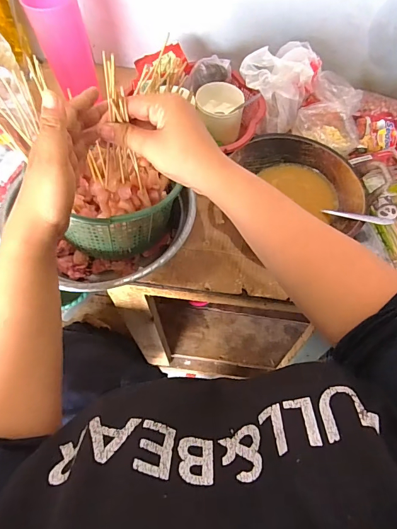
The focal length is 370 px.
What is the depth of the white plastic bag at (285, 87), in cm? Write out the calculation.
Edges: (287, 43), (286, 132)
Actual span: about 15.4 cm
Apparent span = sqrt((287 - 286)^2 + (132 - 43)^2) = 89 px
Distance = focal length * actual span / apparent span = 370 * 15.4 / 89 = 64.0 cm
